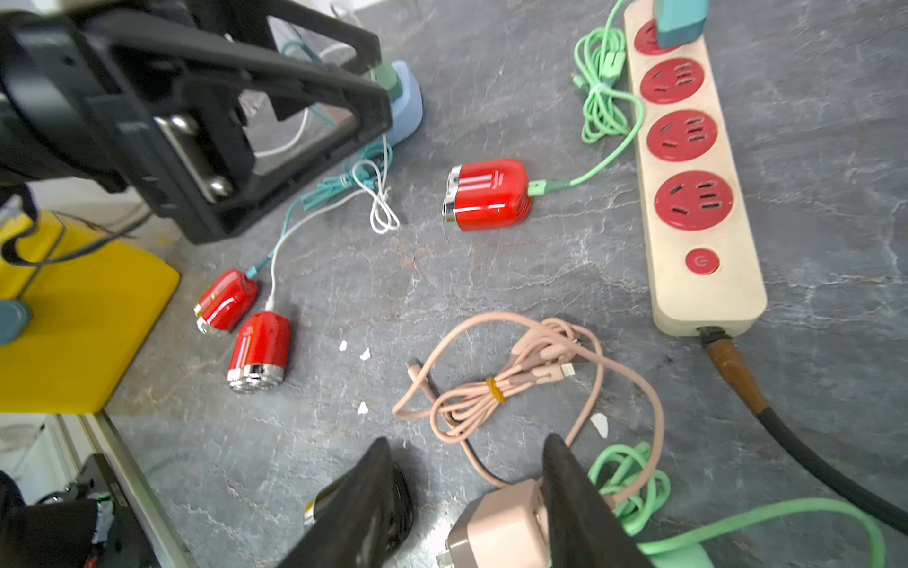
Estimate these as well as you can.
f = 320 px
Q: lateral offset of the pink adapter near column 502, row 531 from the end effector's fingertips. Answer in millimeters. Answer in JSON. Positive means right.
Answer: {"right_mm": 19}
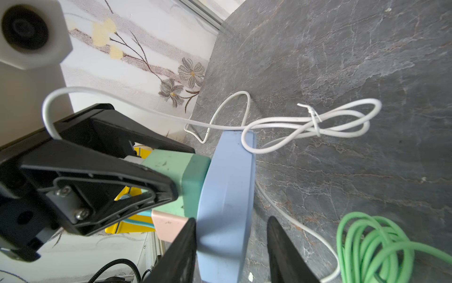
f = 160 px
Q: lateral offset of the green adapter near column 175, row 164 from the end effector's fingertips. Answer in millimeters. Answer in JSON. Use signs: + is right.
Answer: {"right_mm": -34}
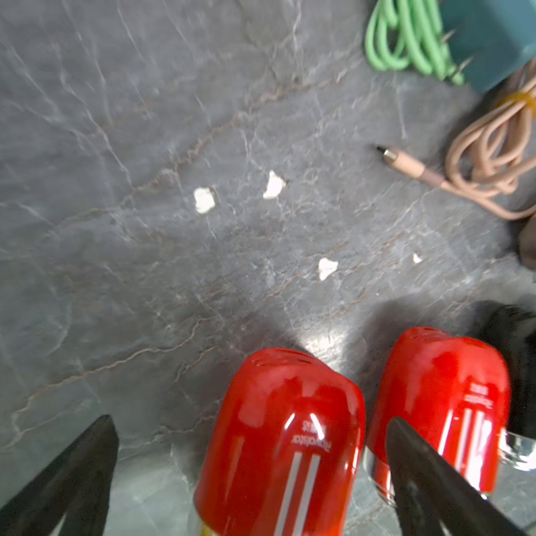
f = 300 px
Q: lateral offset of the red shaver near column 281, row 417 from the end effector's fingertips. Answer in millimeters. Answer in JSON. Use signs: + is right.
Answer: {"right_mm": 9}
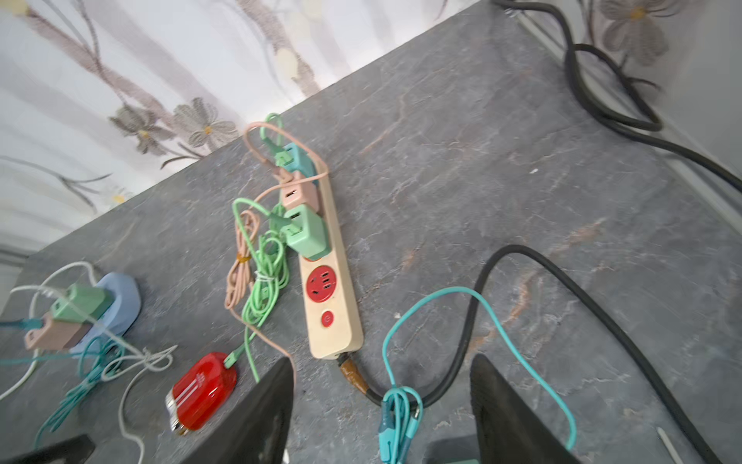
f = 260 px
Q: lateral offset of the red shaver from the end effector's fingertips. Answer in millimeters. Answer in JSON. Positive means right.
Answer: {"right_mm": -183}
